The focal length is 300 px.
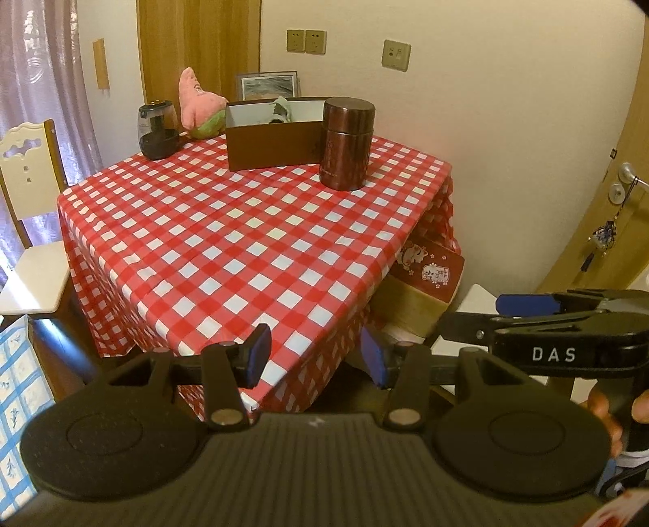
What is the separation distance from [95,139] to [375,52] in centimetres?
143.1

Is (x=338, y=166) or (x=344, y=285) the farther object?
(x=338, y=166)

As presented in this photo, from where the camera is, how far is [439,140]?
824mm

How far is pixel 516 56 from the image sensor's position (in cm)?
53.7

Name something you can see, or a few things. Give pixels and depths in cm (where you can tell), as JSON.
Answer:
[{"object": "dark glass jar", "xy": [157, 130]}, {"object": "red box", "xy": [430, 272], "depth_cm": 83.5}, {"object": "pink star plush", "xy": [200, 106], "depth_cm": 78.0}, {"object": "brown metal canister", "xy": [347, 142], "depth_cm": 59.0}, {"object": "brown open box", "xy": [273, 140], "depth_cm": 68.1}, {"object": "red checked cloth", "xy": [252, 227], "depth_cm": 55.6}]

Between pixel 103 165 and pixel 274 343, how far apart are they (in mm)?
1569

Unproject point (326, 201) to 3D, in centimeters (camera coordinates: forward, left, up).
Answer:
(63.6, -2.3, 11.7)

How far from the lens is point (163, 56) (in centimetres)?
68.7

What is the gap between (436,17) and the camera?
0.599m

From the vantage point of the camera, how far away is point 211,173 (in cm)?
70.6

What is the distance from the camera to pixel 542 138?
61.8 centimetres

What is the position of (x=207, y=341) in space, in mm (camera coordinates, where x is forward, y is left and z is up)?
(371, 142, -112)

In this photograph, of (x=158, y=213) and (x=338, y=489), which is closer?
(x=338, y=489)

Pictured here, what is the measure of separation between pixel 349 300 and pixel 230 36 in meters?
0.998

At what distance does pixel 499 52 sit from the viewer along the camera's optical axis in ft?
1.837

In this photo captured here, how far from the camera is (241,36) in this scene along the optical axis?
87.5 centimetres

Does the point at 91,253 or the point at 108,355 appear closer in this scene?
the point at 91,253

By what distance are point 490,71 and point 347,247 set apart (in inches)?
25.62
